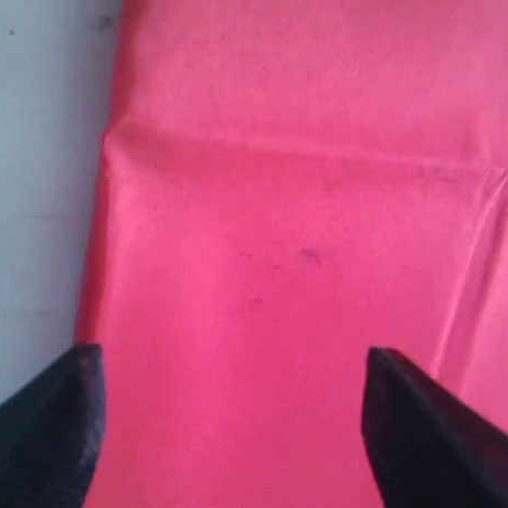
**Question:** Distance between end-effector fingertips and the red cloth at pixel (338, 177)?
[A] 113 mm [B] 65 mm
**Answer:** A

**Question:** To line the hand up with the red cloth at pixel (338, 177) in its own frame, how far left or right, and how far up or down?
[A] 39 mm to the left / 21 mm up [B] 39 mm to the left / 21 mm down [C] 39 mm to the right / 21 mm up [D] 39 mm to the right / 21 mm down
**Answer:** C

